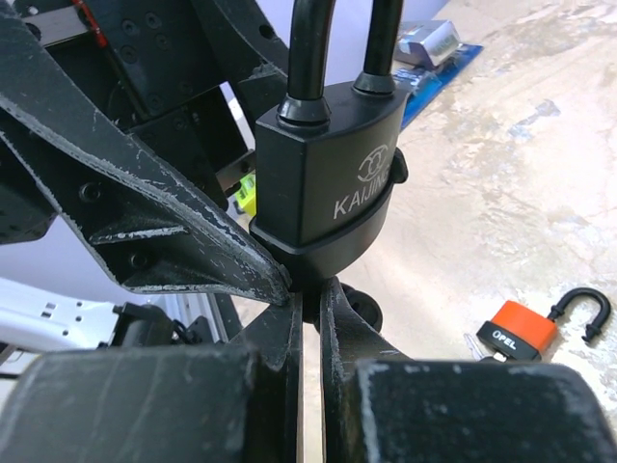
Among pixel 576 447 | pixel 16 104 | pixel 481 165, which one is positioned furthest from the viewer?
pixel 481 165

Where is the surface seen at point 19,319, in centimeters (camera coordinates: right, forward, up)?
(-29.7, 37.5, -8.2)

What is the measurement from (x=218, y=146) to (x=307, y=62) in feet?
0.362

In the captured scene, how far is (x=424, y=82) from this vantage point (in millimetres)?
556

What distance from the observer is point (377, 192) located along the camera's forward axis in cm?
11.8

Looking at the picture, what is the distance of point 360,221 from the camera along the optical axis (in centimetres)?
11.5

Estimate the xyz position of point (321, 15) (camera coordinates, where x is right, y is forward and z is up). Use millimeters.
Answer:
(1, 82, 48)

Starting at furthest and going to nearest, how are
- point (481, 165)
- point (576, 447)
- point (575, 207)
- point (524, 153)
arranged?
point (481, 165), point (524, 153), point (575, 207), point (576, 447)

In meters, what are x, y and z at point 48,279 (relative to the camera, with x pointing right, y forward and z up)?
(-0.478, 0.670, -0.075)

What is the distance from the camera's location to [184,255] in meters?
0.126

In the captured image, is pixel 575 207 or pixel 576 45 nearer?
pixel 575 207

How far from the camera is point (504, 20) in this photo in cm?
55.0

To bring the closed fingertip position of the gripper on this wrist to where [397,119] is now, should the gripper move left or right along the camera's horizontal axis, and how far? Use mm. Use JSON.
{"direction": "right", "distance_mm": 25}

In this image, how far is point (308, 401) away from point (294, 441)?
0.357m

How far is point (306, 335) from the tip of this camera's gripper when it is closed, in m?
0.322

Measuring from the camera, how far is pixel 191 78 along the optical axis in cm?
15.7

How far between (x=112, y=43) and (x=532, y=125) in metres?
0.426

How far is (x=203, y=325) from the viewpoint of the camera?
0.579 m

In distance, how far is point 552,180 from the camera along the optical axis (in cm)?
36.6

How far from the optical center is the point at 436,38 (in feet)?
1.693

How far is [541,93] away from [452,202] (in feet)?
0.546

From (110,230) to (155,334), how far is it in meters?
0.351

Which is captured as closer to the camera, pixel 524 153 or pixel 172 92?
pixel 172 92

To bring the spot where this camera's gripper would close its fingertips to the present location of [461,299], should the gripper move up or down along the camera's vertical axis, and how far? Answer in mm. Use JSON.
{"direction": "down", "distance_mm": 41}

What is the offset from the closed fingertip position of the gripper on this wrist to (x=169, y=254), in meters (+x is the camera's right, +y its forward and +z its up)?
(-0.051, -0.015, 0.012)

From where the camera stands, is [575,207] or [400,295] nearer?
[575,207]
